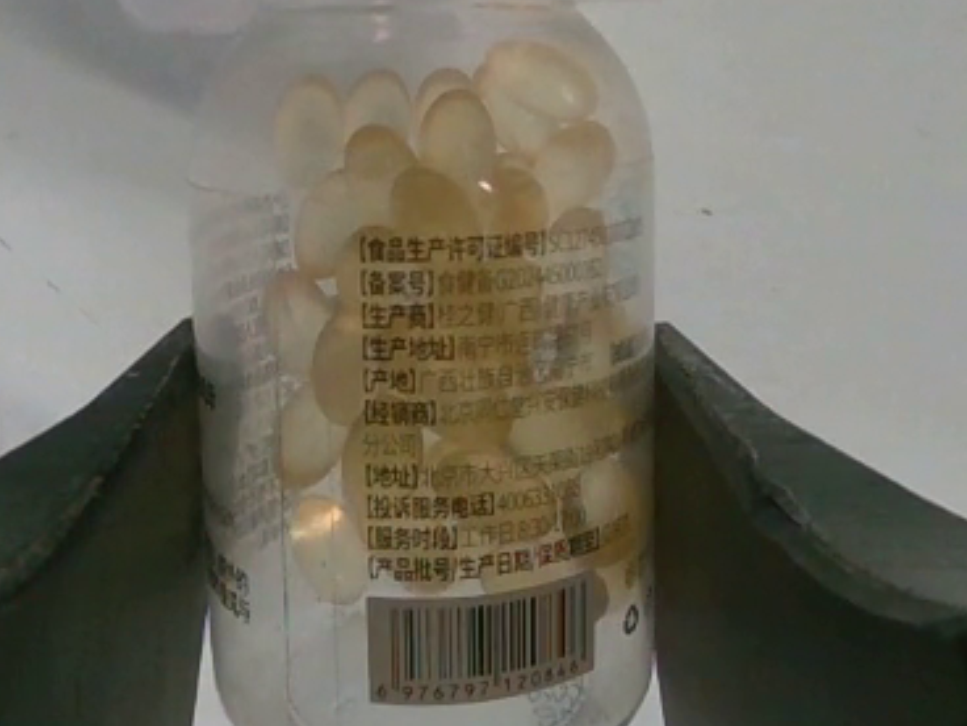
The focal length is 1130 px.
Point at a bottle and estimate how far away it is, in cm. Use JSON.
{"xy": [419, 161], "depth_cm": 10.5}
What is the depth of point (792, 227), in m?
0.18
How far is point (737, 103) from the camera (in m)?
0.17
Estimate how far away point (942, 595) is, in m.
0.06
